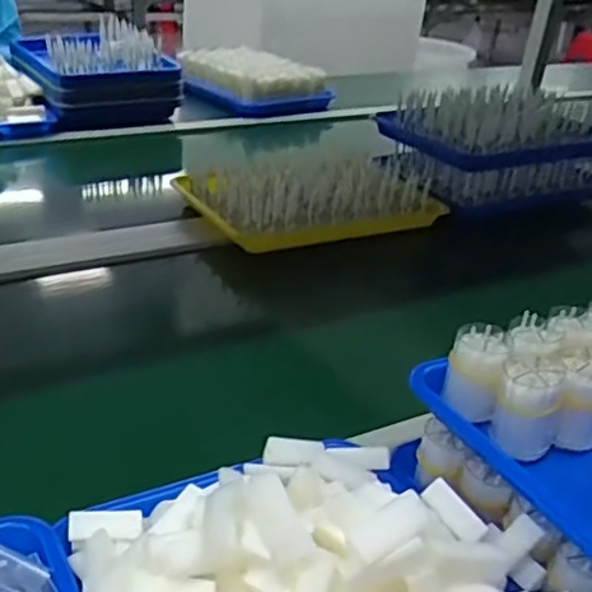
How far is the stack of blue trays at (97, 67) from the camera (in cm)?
133.8
